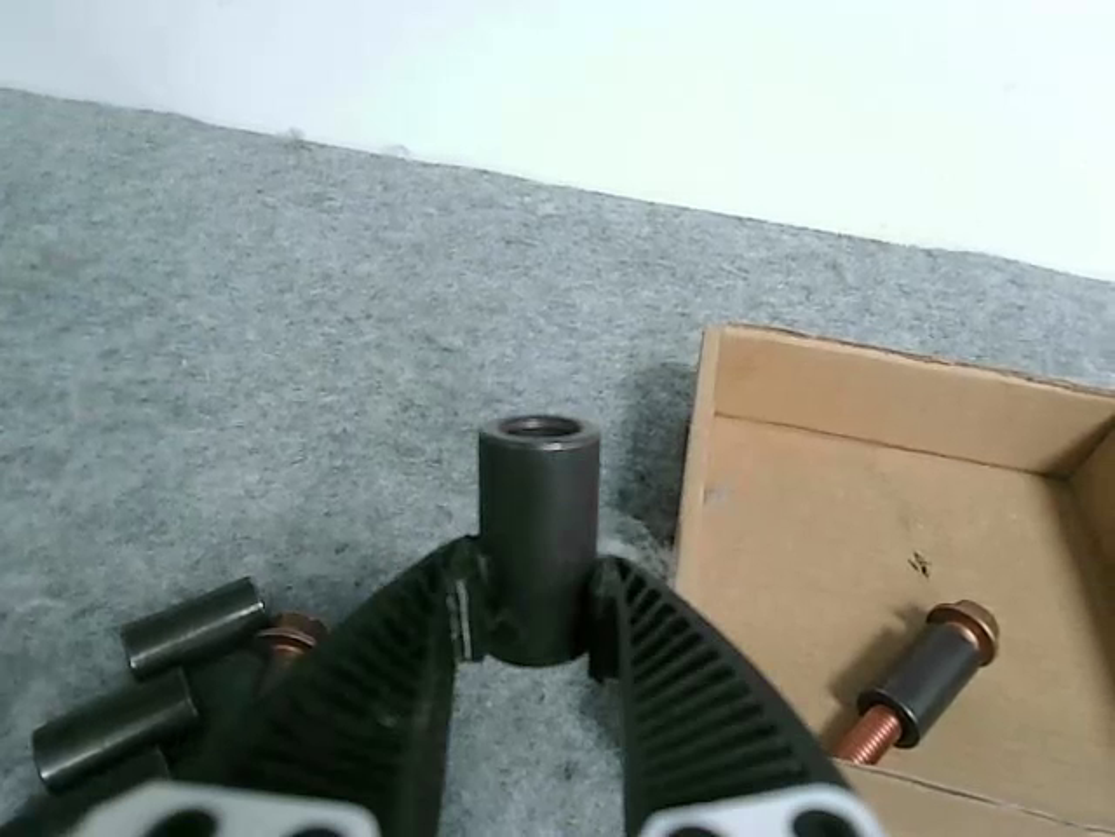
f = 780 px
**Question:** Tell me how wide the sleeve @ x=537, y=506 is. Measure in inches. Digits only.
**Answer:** 0.7

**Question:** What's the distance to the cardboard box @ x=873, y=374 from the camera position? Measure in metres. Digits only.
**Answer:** 0.287

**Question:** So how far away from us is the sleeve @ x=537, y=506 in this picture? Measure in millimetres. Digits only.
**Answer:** 118

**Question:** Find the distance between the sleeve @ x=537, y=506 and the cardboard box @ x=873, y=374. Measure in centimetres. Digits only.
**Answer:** 20.6

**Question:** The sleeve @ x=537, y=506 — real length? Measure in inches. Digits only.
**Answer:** 1.6

